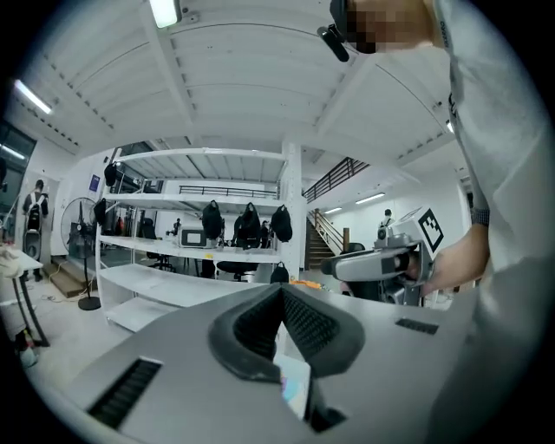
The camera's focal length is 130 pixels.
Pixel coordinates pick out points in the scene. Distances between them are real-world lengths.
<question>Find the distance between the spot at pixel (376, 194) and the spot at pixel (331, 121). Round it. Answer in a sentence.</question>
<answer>The distance from the spot at pixel (376, 194) to the spot at pixel (331, 121) is 3.2m.</answer>
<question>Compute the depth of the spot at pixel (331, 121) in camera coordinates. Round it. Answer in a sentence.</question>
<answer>Measured from the camera, the spot at pixel (331, 121) is 1.5m away.</answer>
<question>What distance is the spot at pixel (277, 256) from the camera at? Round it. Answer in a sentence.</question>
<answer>Measured from the camera, the spot at pixel (277, 256) is 0.9m away.</answer>
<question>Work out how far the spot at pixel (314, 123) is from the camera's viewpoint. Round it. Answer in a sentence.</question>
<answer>The spot at pixel (314, 123) appears at a camera distance of 1.7m.</answer>
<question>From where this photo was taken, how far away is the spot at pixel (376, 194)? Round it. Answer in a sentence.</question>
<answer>The camera is separated from the spot at pixel (376, 194) by 3.5m.</answer>
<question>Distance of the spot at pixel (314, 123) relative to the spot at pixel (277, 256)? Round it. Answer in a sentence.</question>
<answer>The segment joining the spot at pixel (277, 256) and the spot at pixel (314, 123) has a length of 2.0m.</answer>
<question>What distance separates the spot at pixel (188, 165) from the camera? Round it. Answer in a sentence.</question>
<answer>In this image, the depth of the spot at pixel (188, 165) is roughly 1.2m.</answer>
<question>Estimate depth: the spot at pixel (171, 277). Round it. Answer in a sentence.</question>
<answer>The spot at pixel (171, 277) lies at roughly 1.2m from the camera.</answer>
